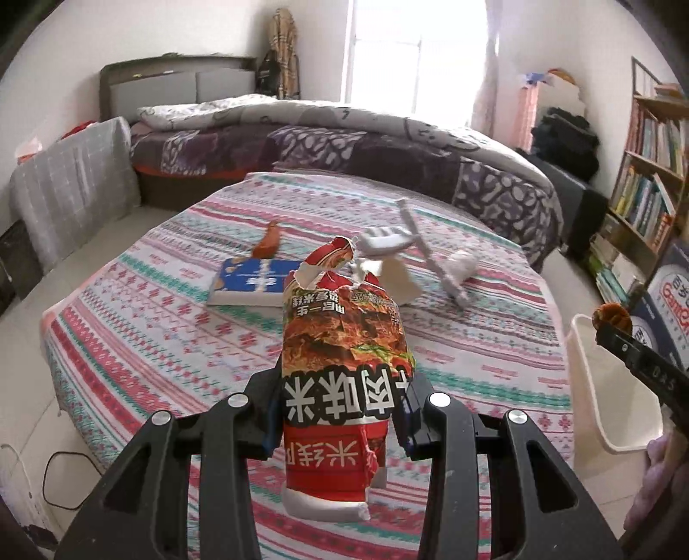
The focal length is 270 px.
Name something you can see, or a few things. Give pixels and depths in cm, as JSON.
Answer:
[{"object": "orange scrap", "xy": [269, 245], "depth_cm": 31.1}, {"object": "crumpled red noodle wrapper", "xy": [345, 365], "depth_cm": 8.2}, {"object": "blue book", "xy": [254, 282], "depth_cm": 25.5}]

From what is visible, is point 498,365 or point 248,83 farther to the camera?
point 248,83

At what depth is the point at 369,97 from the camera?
2.205 meters

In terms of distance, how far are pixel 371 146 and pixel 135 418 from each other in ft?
2.222

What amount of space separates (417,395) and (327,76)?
9.827 feet

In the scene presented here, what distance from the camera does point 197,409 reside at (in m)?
0.168

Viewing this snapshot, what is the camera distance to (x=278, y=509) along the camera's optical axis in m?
0.120

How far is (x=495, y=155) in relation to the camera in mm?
543

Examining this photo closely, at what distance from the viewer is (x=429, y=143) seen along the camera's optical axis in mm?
589

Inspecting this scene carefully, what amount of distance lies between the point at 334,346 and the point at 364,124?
73.1 cm

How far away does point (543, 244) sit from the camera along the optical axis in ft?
1.640

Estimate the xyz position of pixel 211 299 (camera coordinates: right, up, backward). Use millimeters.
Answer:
(-129, -14, -245)

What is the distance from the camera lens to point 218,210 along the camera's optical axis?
16.19 inches

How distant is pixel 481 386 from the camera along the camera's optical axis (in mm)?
200

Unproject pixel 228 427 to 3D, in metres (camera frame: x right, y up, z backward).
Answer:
(-0.031, -0.040, -0.062)

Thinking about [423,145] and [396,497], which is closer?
[396,497]

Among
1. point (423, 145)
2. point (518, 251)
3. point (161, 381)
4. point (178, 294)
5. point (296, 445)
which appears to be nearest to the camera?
point (296, 445)

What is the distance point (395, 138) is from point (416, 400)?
687mm
